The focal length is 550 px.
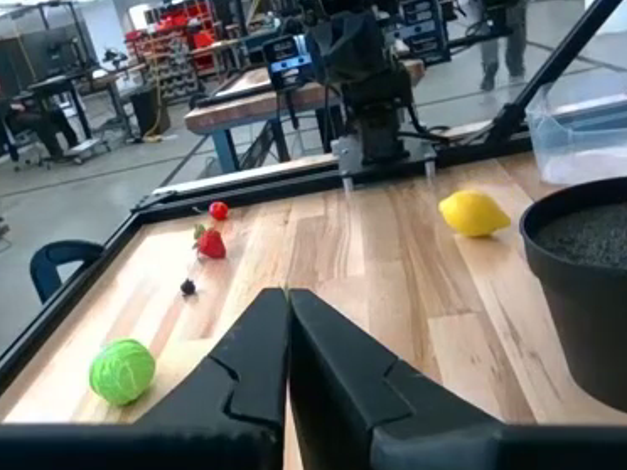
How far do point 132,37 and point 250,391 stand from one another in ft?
16.70

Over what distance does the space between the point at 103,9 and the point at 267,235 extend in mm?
4630

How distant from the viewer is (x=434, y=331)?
0.41 metres

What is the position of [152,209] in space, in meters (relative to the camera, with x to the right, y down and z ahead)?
(-0.239, -0.037, 0.783)

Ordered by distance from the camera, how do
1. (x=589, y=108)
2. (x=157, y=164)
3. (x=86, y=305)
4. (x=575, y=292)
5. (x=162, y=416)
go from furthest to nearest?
(x=157, y=164), (x=589, y=108), (x=86, y=305), (x=575, y=292), (x=162, y=416)

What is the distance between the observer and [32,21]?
14.326 ft

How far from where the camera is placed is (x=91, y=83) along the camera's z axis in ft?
15.21

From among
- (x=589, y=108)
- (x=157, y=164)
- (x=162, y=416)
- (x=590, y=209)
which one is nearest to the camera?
(x=162, y=416)

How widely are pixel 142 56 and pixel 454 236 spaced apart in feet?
15.41

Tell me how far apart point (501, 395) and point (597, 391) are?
49 mm

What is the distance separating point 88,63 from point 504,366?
4965 mm

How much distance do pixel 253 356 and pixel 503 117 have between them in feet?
2.30

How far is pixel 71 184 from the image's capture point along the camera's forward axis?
461.7 cm

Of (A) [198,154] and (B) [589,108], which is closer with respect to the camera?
(B) [589,108]

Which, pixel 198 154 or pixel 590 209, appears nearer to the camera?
pixel 590 209

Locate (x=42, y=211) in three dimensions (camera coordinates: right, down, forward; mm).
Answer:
(-2124, -184, 4046)

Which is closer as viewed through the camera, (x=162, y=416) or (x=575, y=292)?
(x=162, y=416)

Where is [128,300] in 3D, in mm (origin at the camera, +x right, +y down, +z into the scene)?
(-195, 69, 557)

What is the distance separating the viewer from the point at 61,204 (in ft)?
13.55

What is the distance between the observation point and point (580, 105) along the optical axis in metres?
0.76

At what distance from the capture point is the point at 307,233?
0.62 metres

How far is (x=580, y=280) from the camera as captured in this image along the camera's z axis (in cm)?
27.9

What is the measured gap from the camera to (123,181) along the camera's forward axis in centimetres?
437.1
